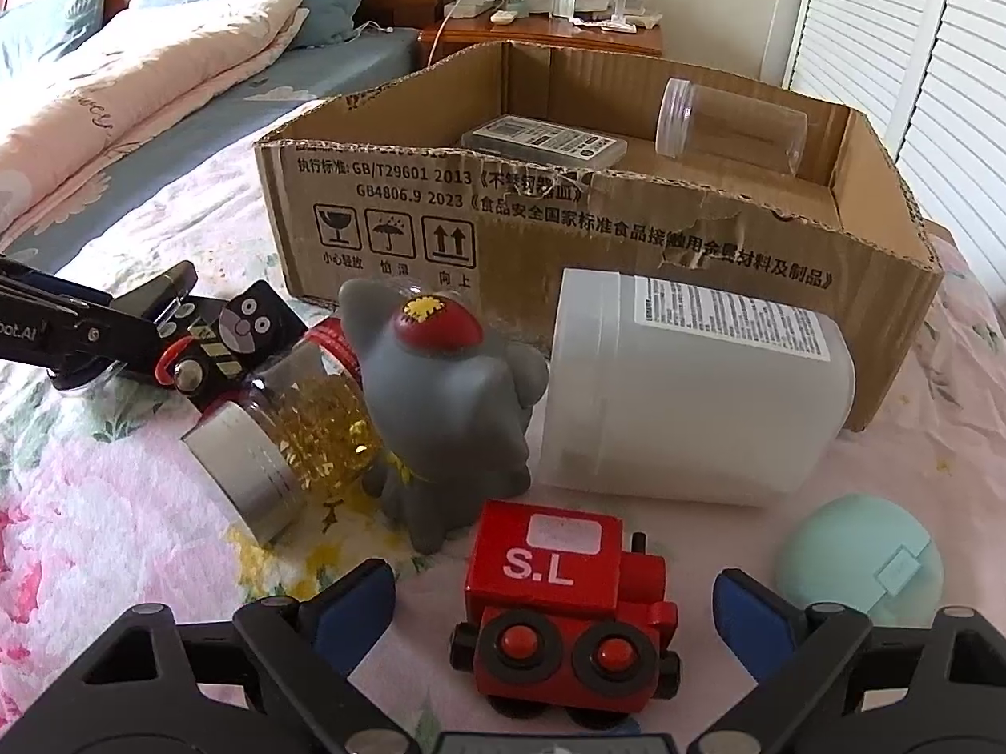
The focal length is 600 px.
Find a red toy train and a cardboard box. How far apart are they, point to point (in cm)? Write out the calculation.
Red toy train: at (573, 624), depth ≈ 13.0 cm
Cardboard box: at (372, 186), depth ≈ 19.1 cm
Gap in the image plane ≈ 14.7 cm
Depth gap = 19.1 - 13.0 = 6.1 cm
Distance = √(gap in the image plane² + depth gap²) = √(14.7² + 6.1²) = 15.9 cm
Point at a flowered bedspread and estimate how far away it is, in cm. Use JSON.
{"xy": [74, 508], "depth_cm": 16.5}
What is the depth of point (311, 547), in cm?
16.4
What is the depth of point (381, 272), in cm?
21.9
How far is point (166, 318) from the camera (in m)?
0.201
